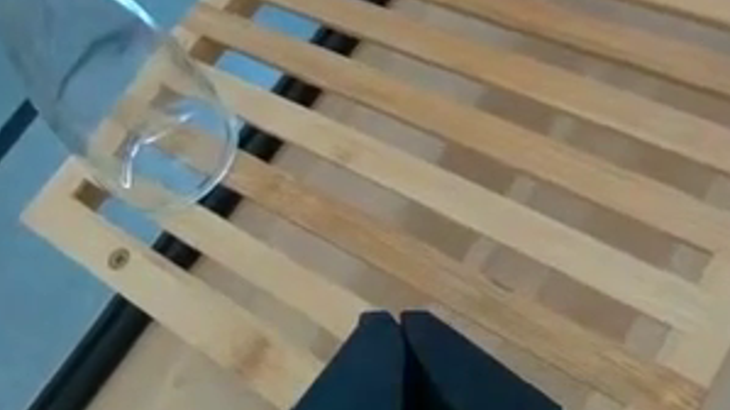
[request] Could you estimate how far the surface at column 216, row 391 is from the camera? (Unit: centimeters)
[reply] Around 44.4 centimeters.
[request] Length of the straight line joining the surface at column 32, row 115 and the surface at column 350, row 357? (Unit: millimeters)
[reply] 1907 millimeters
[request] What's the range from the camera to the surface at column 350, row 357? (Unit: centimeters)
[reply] Roughly 8.7 centimeters.
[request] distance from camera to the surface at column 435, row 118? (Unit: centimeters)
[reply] 29.0 centimeters.
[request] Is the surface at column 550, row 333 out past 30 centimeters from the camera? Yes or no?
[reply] No.
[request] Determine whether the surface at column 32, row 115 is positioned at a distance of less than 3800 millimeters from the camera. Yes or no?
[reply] Yes.
